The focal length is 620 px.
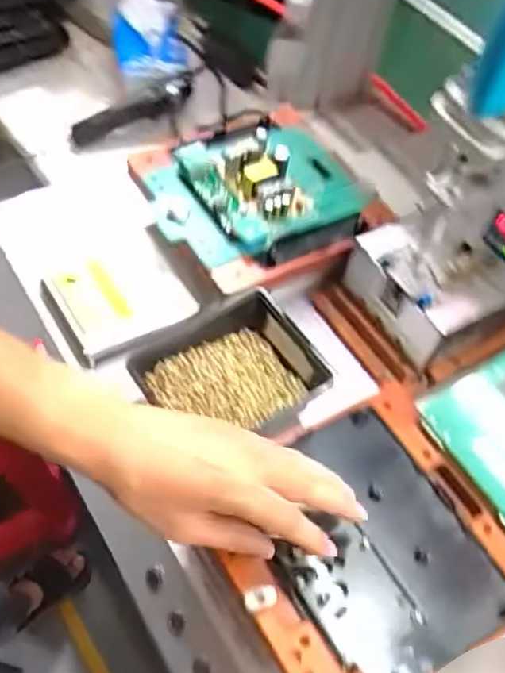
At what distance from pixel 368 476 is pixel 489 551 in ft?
0.326

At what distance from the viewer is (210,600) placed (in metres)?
0.438

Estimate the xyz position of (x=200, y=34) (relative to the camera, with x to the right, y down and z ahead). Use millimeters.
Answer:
(-96, -512, 1202)

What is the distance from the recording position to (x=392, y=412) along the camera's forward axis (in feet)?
1.599

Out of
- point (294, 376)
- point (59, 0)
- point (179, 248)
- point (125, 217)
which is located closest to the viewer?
point (294, 376)

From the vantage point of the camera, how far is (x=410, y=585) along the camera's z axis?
1.321ft

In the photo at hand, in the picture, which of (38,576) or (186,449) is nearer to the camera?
(186,449)

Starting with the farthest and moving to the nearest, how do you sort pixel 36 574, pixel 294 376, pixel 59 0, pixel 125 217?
pixel 36 574, pixel 59 0, pixel 125 217, pixel 294 376

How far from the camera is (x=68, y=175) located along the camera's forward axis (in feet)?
3.266

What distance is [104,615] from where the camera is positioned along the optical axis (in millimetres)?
1299

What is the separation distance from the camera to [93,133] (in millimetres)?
994

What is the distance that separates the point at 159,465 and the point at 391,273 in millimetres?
300

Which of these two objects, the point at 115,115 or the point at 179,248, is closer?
the point at 179,248

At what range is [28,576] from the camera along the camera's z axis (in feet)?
4.192

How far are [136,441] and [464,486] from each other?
0.248 metres

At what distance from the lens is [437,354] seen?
56.0 cm

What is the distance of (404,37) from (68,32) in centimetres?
63.7

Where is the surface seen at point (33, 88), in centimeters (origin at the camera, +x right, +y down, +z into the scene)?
(-35.5, -38.3, 107.1)

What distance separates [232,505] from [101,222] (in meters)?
0.747

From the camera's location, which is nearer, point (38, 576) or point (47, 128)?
point (47, 128)

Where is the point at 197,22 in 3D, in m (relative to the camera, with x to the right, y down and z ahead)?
(-0.098, -0.515, 1.166)

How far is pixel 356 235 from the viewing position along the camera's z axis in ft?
1.935

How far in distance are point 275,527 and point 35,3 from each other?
1.006m
